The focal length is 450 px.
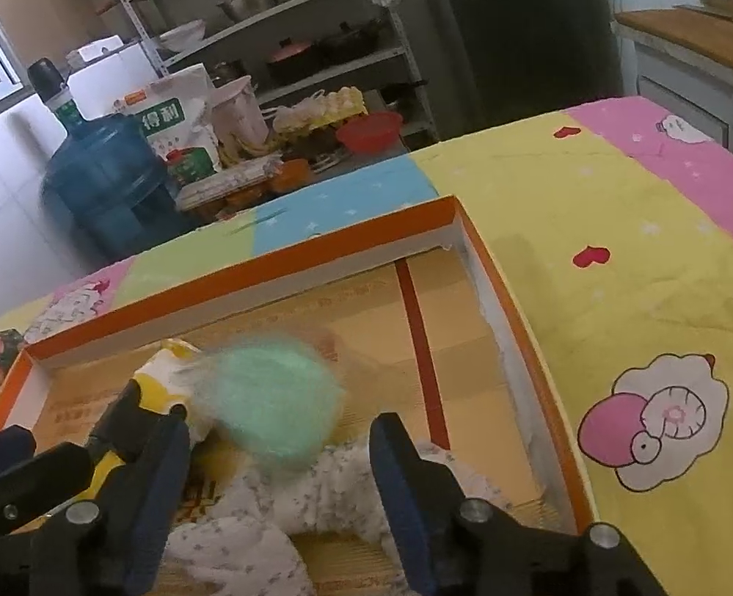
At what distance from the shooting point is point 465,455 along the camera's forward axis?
5.79 inches

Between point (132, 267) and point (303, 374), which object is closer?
point (303, 374)

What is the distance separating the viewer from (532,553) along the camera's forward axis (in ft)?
0.239

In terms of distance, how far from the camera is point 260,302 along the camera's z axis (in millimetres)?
239

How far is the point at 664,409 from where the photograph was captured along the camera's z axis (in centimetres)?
13.2

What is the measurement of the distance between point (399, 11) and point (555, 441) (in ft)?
6.862

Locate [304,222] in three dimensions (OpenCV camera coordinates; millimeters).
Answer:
(-43, -53, 313)

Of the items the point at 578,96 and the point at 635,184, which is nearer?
the point at 635,184

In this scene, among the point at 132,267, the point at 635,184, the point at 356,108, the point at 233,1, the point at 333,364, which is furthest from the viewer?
the point at 233,1

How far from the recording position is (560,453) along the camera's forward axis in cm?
11.7

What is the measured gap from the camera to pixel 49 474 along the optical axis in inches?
4.48

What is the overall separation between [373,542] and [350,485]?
2.0cm

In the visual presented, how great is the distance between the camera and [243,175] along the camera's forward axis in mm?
931

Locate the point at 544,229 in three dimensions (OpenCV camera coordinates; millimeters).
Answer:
(95, -36, 225)

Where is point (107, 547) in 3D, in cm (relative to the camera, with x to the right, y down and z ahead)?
(-4.4, 4.5, 6.2)

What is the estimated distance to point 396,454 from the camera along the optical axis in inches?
3.91

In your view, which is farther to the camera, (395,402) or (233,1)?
(233,1)

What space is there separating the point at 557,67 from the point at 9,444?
6.507 ft

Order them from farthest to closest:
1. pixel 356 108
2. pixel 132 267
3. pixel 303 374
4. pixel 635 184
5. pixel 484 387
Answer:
1. pixel 356 108
2. pixel 132 267
3. pixel 635 184
4. pixel 484 387
5. pixel 303 374

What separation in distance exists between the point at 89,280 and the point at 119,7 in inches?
70.21

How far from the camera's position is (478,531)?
0.074 metres

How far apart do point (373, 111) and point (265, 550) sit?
1354 mm

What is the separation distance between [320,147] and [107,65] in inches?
33.76
